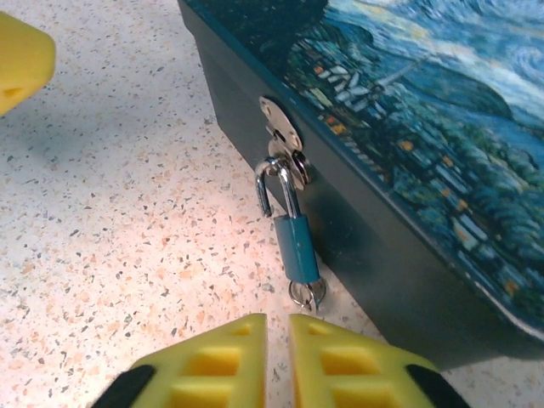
1. By how much should the gripper move forward to bring its tips level with the key near (306, 295)?
~3.5 cm
2. For alignment with the key near (306, 295), would you move the gripper left or right?
right
